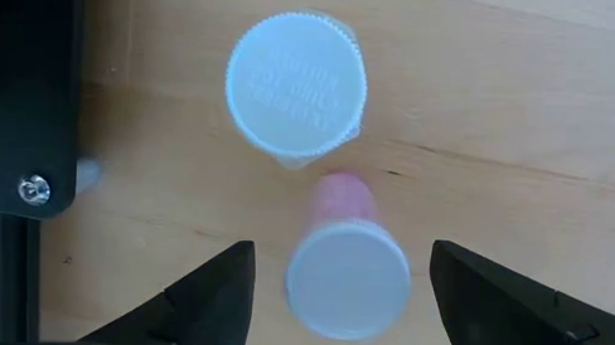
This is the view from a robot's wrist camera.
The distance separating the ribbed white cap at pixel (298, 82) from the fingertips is 5 cm.
